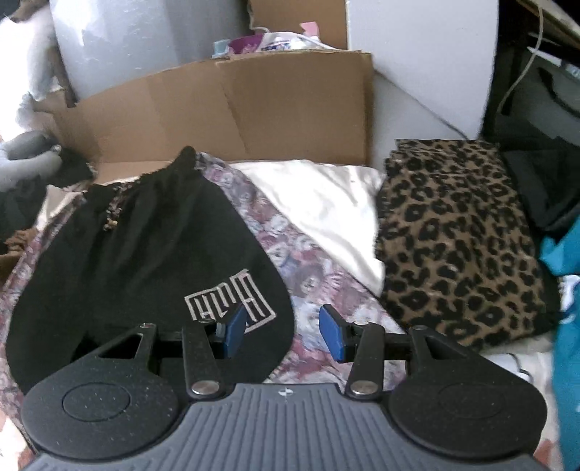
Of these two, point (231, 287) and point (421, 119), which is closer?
point (231, 287)

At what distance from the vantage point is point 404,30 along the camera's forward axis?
0.905 ft

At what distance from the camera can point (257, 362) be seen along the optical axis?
267mm

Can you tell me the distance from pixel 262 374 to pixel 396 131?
0.418 metres

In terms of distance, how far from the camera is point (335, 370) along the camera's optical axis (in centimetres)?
24.2

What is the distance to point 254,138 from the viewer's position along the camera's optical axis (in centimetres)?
49.9

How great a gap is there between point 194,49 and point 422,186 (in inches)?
21.01

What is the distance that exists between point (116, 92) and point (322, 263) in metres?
0.651

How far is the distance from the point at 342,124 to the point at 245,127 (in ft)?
0.622

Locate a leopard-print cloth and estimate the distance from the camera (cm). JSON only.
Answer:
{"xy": [457, 239], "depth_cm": 26.1}

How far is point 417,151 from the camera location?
0.362 m

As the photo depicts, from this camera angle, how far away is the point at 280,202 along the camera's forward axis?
417mm

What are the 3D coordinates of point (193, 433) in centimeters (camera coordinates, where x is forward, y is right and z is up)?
(4.2, -1.9, -3.7)

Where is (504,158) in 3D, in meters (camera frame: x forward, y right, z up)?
(0.331, 0.363, 0.145)

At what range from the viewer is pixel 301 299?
0.999 ft

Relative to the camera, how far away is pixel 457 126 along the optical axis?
14.39 inches

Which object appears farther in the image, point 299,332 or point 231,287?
point 231,287

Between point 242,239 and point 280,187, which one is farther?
point 280,187
